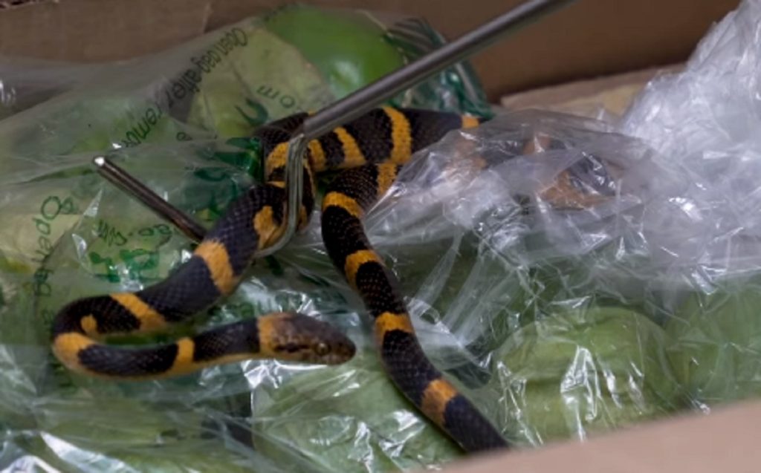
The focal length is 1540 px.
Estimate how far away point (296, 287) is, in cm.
76.9
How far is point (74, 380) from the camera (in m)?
0.713
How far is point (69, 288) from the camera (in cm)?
73.2
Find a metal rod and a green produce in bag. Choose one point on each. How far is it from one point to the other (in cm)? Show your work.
Metal rod: pixel (149, 197), depth ≈ 72.0 cm
Green produce in bag: pixel (583, 375), depth ≈ 72.3 cm
Gap across the image ≈ 21.9 cm
Depth gap = 72.3 - 72.0 = 0.3 cm
Total distance = √(gap across the image² + depth gap²) = √(21.9² + 0.3²) = 21.9 cm
